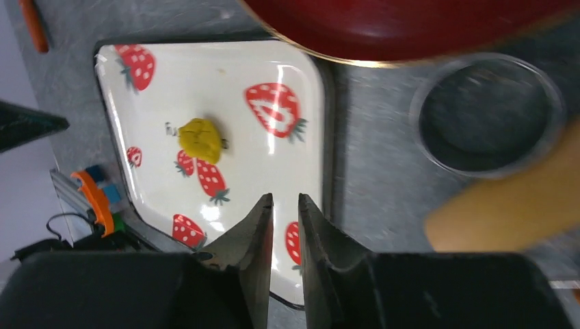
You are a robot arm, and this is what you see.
**The wooden roller at pixel (512, 210) — depth in cm? A rough figure will do. Spell it out.**
Fourteen centimetres.

**Can I get the width of the yellow dough at pixel (200, 138) in cm? A rough figure will do. Spell it out.**
Four centimetres.

**The tray at pixel (246, 85) to the yellow dough at pixel (200, 138), how far in cm? A rough figure will do. Spell it out.**
Seven centimetres.

